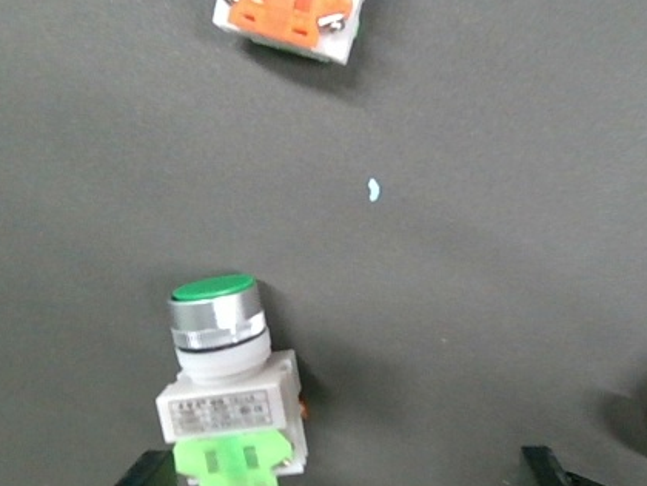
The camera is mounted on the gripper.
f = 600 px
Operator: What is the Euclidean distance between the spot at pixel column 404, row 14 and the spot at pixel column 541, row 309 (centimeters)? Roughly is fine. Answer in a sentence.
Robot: It's about 10 centimetres.
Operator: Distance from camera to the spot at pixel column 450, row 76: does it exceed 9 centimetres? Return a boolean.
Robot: true
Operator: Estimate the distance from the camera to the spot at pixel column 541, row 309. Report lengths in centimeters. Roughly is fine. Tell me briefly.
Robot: Roughly 19 centimetres from the viewpoint.
